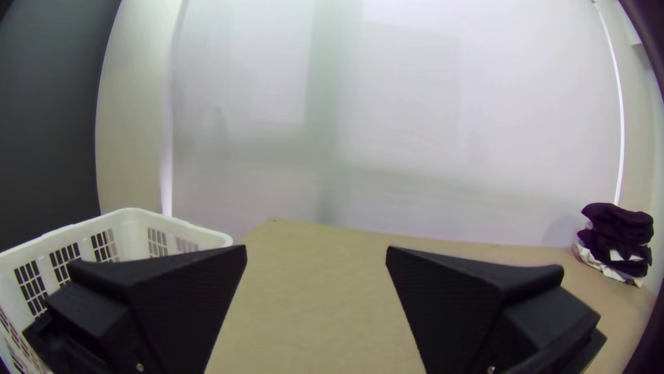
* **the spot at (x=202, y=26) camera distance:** 58 centimetres
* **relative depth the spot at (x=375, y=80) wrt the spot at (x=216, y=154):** -10 centimetres
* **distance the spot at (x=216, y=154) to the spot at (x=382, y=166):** 48 centimetres
